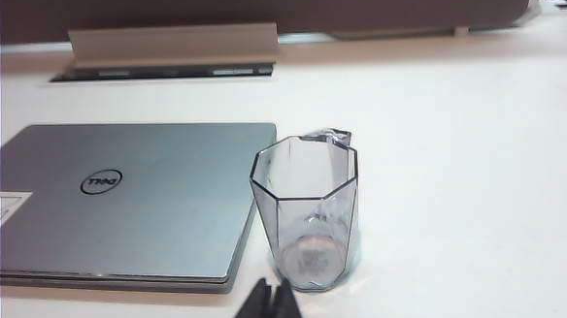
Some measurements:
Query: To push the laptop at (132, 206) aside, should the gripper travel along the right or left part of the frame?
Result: Left
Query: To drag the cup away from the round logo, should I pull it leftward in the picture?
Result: No
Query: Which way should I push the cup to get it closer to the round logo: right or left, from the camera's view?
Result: Left
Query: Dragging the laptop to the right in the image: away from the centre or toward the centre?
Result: Toward the centre
